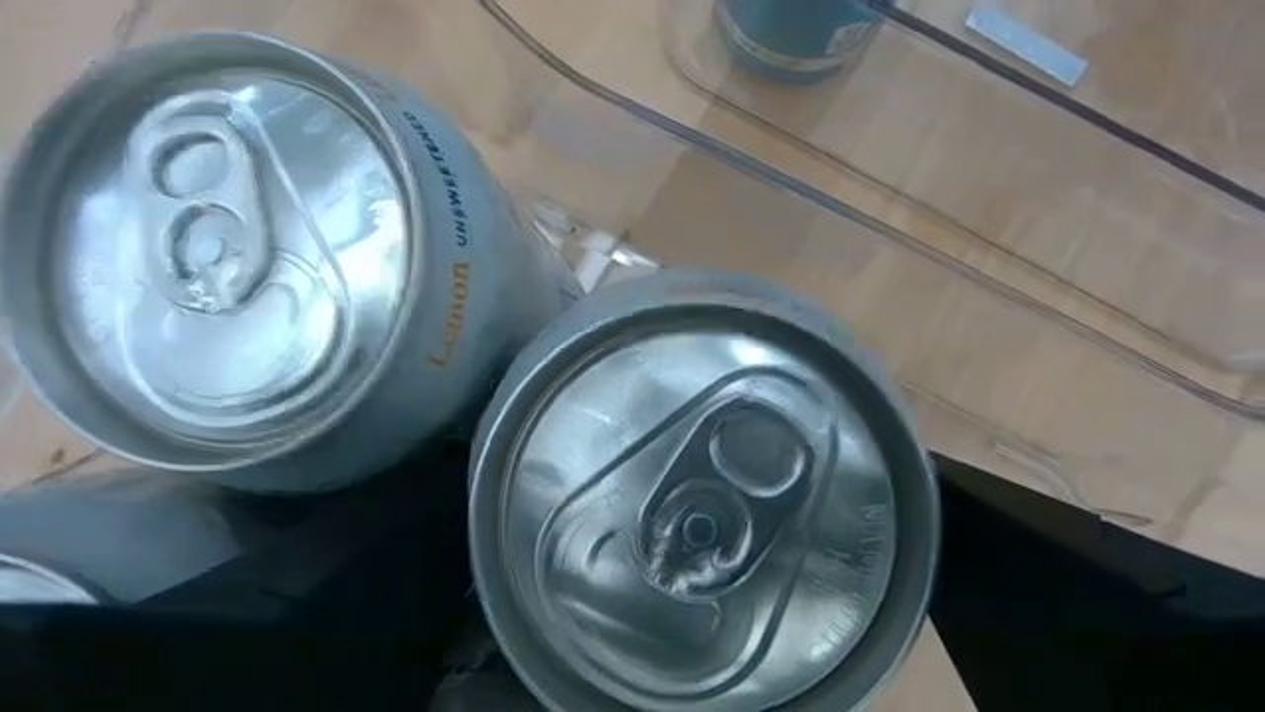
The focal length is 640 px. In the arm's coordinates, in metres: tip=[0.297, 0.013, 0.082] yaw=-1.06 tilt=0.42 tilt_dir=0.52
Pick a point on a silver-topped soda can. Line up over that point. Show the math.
Silver-topped soda can: pixel (704, 501)
Spot straight below the gripper: (697, 474)
Offset right in the image ≈ -0.001 m
Offset up in the image ≈ 0.000 m
Image right, in the arm's axes = (cos(yaw), sin(yaw)) = (cos(-1.06), sin(-1.06)) = (0.489, -0.872)
Image up, in the arm's axes = (-sin(yaw), cos(yaw)) = (0.872, 0.489)
Move = offset right × image right + offset up × image up = -0.001 × (0.489, -0.872) + 0.000 × (0.872, 0.489) = (0.000, 0.001) m
Goal = tip + move = (0.297, 0.013) + (0.000, 0.001) = (0.297, 0.014) m
Distance to move = √(0.000² + 0.001²) = 0.001 m
Lined up before the move (within 0.02 m)? 0.001 < 0.02, so yes
